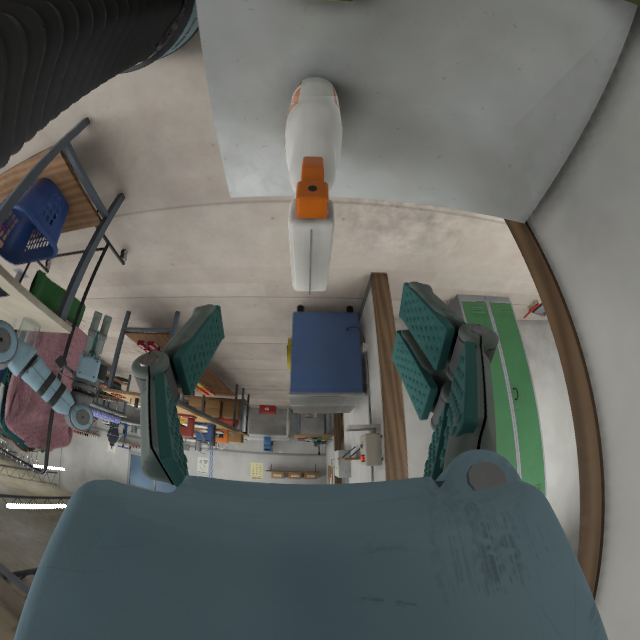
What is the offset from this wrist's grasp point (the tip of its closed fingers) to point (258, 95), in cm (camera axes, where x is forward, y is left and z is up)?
(14.4, 7.2, 28.7)

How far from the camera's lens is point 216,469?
6100mm

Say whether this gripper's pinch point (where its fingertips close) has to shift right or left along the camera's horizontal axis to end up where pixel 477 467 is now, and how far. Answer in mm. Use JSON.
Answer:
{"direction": "right", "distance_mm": 32}

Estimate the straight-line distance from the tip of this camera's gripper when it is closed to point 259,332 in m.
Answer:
2.828

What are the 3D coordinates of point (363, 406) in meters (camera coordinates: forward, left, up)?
(2.218, -0.351, -0.699)

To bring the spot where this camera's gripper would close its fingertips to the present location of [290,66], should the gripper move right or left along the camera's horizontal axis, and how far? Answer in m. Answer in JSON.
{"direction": "left", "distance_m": 0.030}

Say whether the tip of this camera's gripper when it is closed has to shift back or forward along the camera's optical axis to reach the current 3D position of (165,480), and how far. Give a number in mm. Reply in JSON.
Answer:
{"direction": "back", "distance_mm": 68}

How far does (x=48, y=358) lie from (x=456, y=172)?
1872 mm

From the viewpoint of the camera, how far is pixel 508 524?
0.027 meters

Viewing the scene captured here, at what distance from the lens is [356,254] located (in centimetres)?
182.8

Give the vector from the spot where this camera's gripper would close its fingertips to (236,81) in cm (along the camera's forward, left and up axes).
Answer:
(12.2, 9.7, 29.7)

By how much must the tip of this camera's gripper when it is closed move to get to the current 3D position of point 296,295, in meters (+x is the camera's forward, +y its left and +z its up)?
(2.141, 0.183, 0.202)

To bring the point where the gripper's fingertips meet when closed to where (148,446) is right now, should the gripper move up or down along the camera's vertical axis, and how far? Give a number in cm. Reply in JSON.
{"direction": "down", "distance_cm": 2.6}

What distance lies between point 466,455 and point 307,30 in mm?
380

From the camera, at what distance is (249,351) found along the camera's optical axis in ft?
11.054

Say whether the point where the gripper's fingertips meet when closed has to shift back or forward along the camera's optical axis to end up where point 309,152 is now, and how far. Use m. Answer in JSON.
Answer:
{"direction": "forward", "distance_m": 0.075}

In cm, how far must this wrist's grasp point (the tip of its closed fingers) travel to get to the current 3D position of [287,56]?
32.7

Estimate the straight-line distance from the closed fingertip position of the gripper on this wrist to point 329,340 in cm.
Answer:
210.1

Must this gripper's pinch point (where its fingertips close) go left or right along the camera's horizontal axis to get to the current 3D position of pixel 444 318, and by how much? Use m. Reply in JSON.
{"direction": "right", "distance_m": 0.050}

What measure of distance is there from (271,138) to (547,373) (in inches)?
132.13
